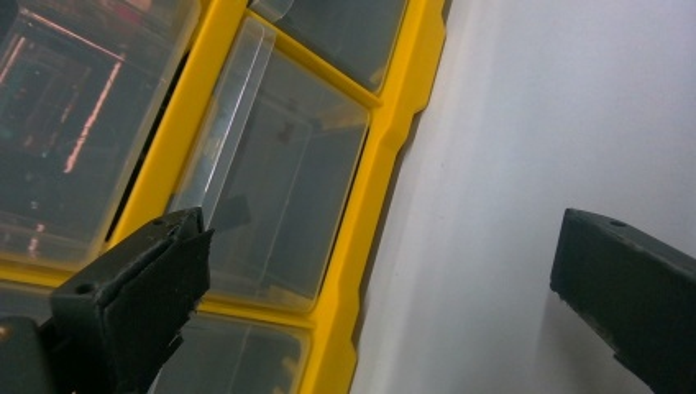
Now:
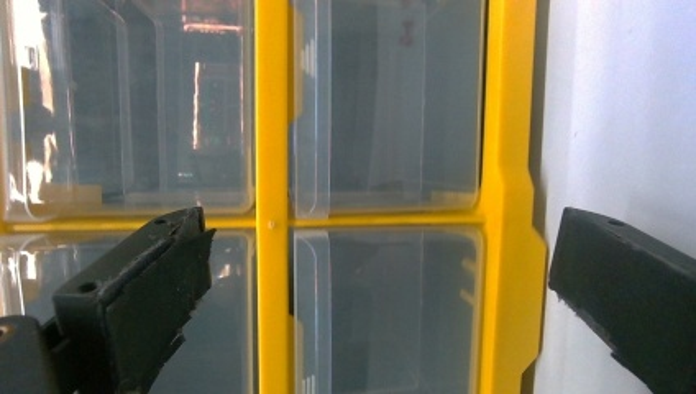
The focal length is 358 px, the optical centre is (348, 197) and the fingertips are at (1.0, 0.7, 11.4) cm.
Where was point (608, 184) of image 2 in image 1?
[417, 317]
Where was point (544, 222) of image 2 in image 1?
[359, 339]
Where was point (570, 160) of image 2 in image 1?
[389, 292]
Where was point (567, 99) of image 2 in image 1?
[396, 246]
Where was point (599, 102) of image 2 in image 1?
[417, 257]
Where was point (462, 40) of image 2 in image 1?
[335, 167]
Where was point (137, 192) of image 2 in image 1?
out of view
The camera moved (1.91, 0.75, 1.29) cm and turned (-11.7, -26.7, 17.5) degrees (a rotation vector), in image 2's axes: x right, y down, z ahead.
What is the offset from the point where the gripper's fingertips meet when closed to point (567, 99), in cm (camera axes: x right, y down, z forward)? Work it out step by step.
Match in image 1: (396, 246)
Lens distortion: small
Corrected for the turn = (396, 246) rotated by (11.7, 26.7, -17.5) degrees = (594, 125)
Disparity in x = 594 - 567 = 27 px
Pixels from centre = 594 - 348 = 246 px
Depth = (focal length * move right - pixels from centre * move ahead) / disparity = (358 * 1.91 - 246 * 1.29) / 27 = (683.78 - 317.34) / 27 = 366.44 / 27 = 13.6 cm
Right of the camera = (x - centre x) * depth / focal length = (567 - 348) * 13.6 / 358 = 8.3 cm
Down from the camera = (y - centre y) * depth / focal length = (99 - 197) * 13.6 / 358 = -3.7 cm
From the fingertips = (right, down, depth) - fingertips = (8.3, -3.7, 13.6) - (1.0, 0.7, 11.4) = (7.3, -4.4, 2.2) cm
Between the fingers? no
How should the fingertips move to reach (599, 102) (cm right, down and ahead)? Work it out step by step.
Match in image 1: (417, 257)
Lens distortion: small, but the parallax is too slight for a reliable depth
Depth by eye: about 12.6 cm
Right of the camera: about 9.0 cm
Down from the camera: about -3.4 cm
From the fingertips = (right, down, depth) - fingertips = (9.0, -3.4, 12.6) - (1.0, 0.7, 11.4) = (8.0, -4.1, 1.2) cm
Between the fingers? no
